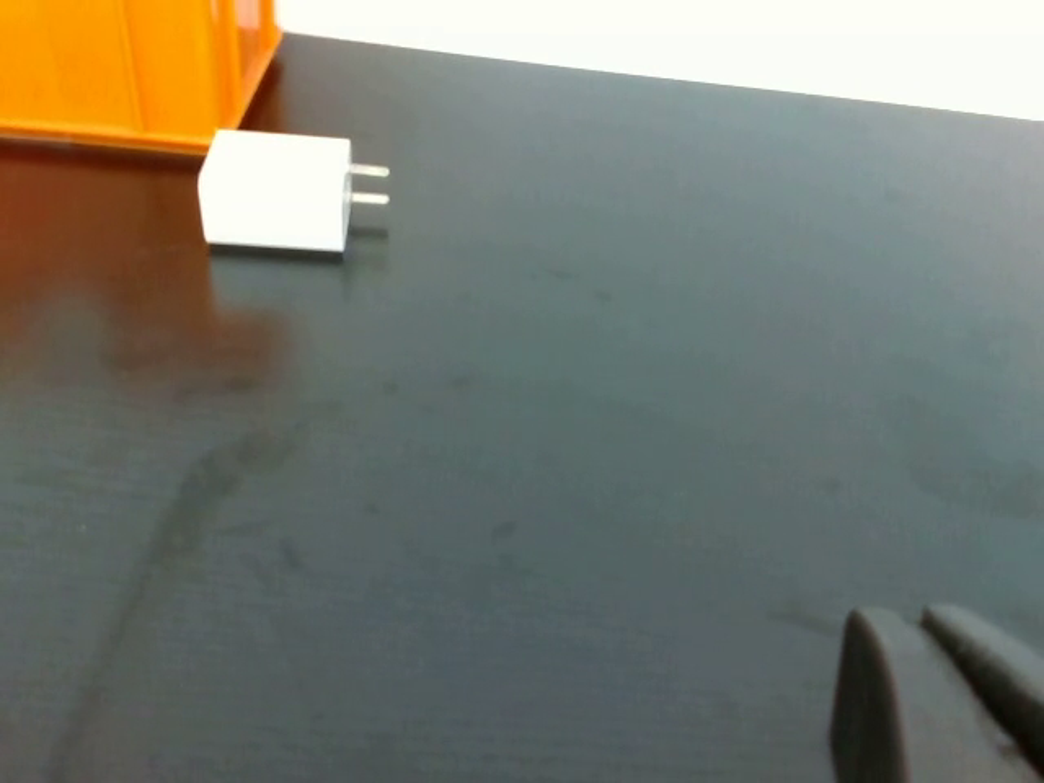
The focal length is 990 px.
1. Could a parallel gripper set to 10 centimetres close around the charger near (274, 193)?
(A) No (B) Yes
(B)
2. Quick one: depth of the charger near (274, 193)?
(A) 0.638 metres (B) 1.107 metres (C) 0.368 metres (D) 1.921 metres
(C)
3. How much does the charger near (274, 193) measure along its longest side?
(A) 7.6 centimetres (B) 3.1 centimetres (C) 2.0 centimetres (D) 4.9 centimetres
(A)
